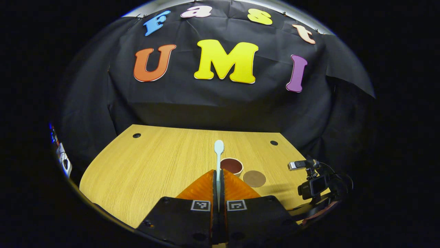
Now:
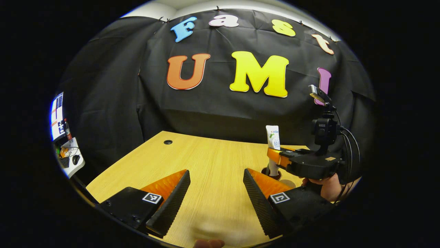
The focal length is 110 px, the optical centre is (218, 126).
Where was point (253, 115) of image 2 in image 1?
[219, 102]
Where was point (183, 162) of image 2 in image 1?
[149, 154]
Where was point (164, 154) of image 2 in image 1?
[133, 148]
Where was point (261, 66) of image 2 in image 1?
[227, 53]
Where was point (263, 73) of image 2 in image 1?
[229, 60]
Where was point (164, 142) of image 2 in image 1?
[133, 135]
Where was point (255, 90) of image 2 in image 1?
[221, 77]
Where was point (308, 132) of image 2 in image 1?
[282, 118]
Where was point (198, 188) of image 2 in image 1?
[162, 179]
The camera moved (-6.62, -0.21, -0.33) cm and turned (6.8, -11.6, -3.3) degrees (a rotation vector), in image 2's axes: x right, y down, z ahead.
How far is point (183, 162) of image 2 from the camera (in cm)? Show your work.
In image 1: (149, 154)
Lens distortion: too large to triangulate
Depth by eye ≈ 39.2 cm
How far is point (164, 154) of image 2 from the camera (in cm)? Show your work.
In image 1: (133, 148)
Lens distortion: too large to triangulate
Depth by eye ≈ 41.8 cm
